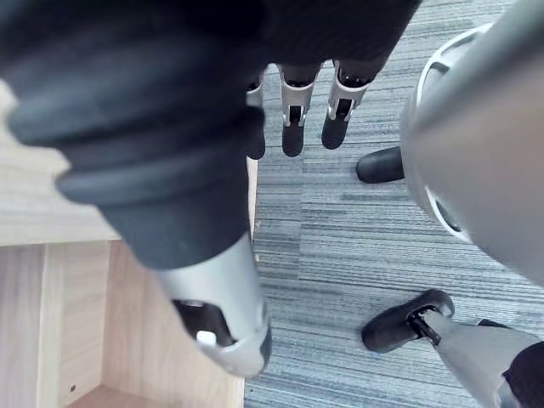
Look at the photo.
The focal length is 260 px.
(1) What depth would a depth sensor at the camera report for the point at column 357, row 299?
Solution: Approx. 22.5in.
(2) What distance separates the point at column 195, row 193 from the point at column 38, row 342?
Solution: Approx. 9.5in.
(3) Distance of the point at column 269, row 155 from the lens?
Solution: Approx. 25.4in.
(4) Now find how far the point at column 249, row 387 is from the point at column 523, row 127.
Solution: Approx. 27.6in.
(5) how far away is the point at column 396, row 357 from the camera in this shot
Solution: Approx. 21.4in.
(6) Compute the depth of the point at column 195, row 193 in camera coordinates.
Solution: Approx. 1.7in.
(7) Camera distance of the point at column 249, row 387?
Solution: Approx. 24.6in.
